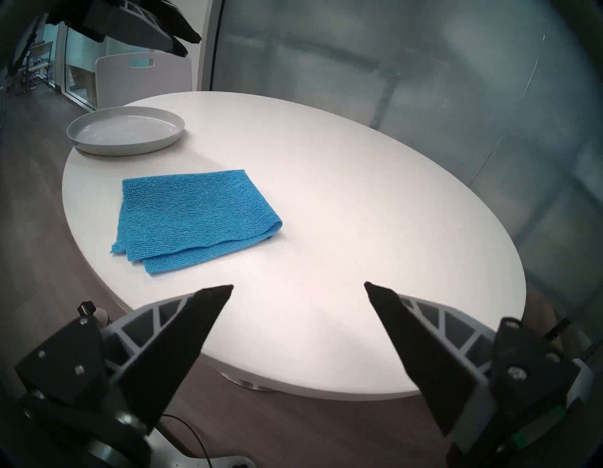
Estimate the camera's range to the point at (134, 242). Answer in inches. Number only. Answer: 7.1
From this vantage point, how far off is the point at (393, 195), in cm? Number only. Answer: 41.0
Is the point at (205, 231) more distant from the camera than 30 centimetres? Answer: No.
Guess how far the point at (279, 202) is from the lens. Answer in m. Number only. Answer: 0.295
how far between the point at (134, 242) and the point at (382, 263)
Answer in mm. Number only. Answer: 248
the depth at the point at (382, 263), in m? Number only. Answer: 0.257
